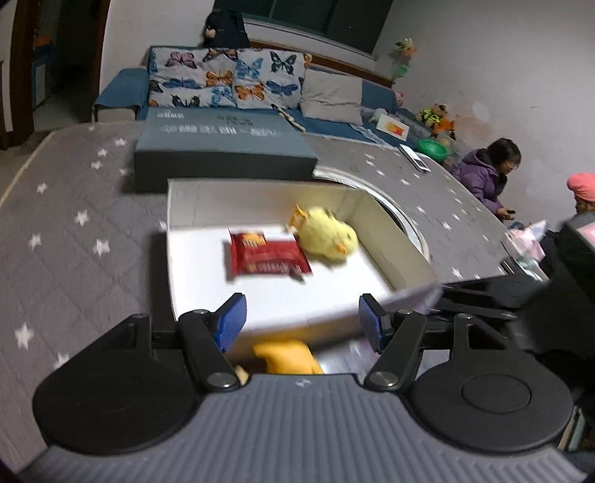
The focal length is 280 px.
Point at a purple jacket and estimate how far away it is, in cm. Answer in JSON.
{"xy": [476, 175], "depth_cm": 136.2}
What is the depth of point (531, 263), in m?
0.523
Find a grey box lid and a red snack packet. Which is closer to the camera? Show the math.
Grey box lid: pixel (211, 129), depth: about 40.7 cm
Red snack packet: pixel (255, 253), depth: about 29.3 cm
Compare the depths: 29.3 < 40.7
Closer: red snack packet
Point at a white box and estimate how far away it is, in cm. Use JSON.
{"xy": [312, 301], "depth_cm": 29.9}
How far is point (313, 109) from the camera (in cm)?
197.0
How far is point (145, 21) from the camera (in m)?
1.218
